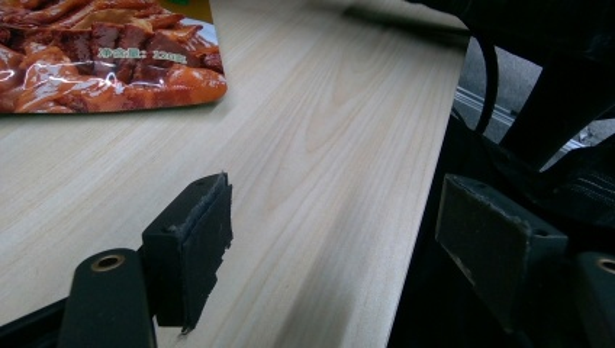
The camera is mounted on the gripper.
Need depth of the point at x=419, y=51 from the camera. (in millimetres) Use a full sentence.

Relative to the camera, the point at x=419, y=51 sits at a depth of 245 millimetres.

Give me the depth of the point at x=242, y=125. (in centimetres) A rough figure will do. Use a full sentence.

The point at x=242, y=125 has a depth from the camera of 17 centimetres.

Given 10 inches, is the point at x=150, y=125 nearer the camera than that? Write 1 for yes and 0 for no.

1

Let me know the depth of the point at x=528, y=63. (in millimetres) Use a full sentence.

Along the camera's viewing axis, the point at x=528, y=63 is 1461 millimetres out.

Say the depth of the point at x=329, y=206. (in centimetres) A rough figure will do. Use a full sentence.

The distance from the camera to the point at x=329, y=206 is 16 centimetres.

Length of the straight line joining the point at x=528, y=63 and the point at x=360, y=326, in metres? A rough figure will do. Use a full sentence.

The Euclidean distance from the point at x=528, y=63 to the point at x=360, y=326 measures 1.77 metres.

